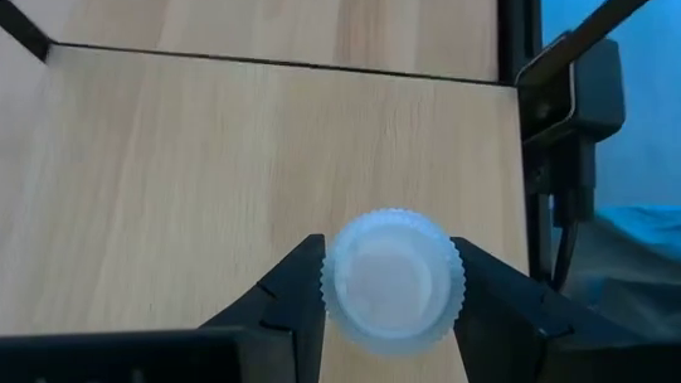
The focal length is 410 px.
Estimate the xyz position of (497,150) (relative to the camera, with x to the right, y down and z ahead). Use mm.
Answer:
(68, -18, 173)

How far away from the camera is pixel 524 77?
17.6cm

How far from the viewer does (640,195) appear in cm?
117.5

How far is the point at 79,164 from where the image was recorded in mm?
157

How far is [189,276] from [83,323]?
0.038 meters

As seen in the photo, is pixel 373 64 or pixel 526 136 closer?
pixel 526 136

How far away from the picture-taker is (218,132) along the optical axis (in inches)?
6.48

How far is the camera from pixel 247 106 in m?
0.168

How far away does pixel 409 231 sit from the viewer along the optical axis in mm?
96

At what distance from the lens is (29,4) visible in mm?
222

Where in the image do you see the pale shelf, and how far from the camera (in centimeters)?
(199, 177), 16.0 centimeters

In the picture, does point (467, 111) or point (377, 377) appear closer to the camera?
point (377, 377)

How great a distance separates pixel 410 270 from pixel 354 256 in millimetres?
13

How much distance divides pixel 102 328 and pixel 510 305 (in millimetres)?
138

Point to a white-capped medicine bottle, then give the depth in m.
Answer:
(390,280), 0.092 m

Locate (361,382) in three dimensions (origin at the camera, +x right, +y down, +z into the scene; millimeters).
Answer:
(8, 69, 147)

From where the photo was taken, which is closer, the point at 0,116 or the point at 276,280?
the point at 276,280

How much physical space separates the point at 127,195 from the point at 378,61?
0.487ft

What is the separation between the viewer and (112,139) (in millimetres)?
160
